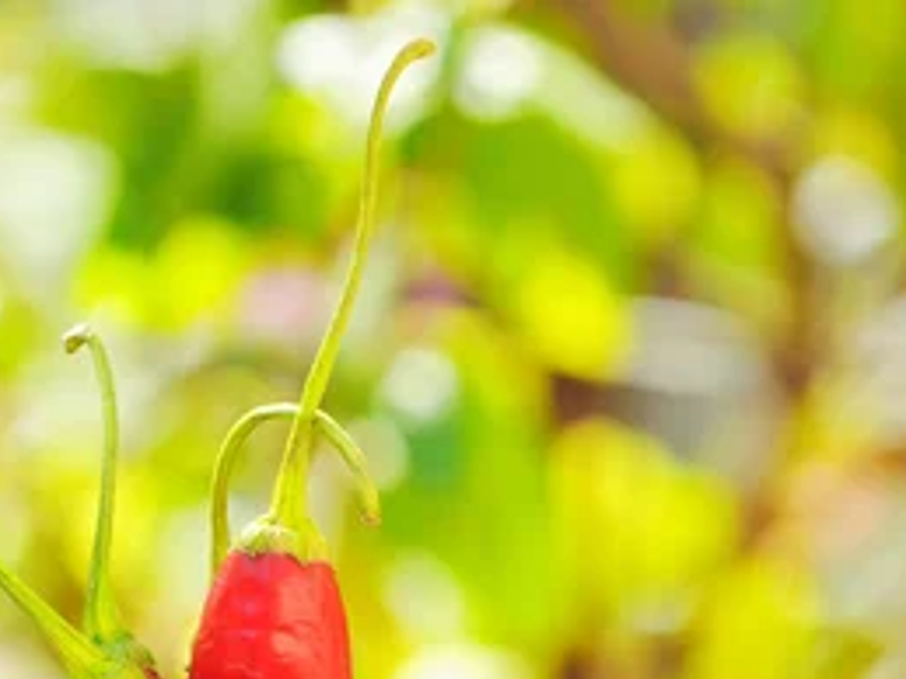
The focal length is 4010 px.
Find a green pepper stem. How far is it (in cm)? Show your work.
Position in the image: (337, 327)
Endpoints: (285, 530), (411, 43)
Span in the image = √((411 - 285)² + (530 - 43)²) = 503 px
True span ≈ 5.7 cm
Depth = focal length · true span / span in the image = 4010 · 5.7 / 503 = 45.4 cm
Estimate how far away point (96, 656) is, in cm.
44.8
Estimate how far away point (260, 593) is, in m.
0.451
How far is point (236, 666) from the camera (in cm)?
45.3
